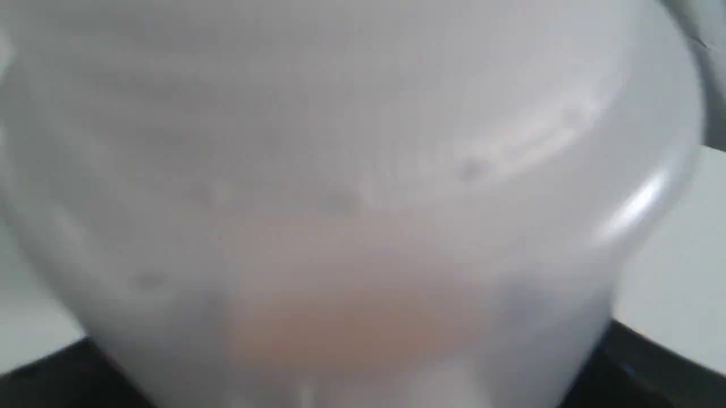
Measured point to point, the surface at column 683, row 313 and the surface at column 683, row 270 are 0.03 meters apart.
